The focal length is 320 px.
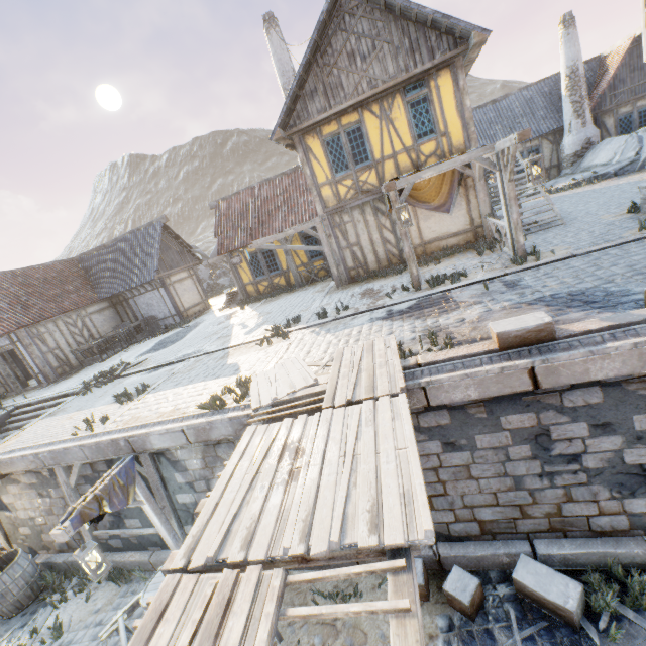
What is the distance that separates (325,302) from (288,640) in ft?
29.3

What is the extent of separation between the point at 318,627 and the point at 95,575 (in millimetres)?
3720

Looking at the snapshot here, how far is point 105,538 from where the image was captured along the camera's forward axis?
793 centimetres

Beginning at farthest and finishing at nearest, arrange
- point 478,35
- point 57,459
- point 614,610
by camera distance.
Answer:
point 478,35, point 57,459, point 614,610

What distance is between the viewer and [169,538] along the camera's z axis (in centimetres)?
678

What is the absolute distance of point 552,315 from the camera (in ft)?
17.7

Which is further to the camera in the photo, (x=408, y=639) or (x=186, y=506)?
(x=186, y=506)

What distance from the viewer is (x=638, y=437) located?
440 cm

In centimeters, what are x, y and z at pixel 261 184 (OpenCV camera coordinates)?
(-334, -759, 1767)

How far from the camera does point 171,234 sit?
65.3 feet

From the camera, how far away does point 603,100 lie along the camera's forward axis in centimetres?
1745

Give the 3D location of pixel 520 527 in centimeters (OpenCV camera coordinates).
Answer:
(311, 322, 509)

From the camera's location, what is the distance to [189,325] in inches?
694

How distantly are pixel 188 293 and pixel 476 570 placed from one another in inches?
765

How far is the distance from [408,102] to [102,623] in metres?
16.0

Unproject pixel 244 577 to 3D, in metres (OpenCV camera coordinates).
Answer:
(-0.64, 2.09, 2.64)

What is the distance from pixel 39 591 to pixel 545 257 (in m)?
15.1

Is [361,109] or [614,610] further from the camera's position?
[361,109]

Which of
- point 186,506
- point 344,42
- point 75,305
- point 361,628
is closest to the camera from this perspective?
point 361,628

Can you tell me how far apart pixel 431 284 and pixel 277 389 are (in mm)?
5385

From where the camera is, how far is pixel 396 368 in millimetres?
5000

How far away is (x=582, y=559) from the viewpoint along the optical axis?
15.6 feet

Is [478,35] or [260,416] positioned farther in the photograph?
[478,35]
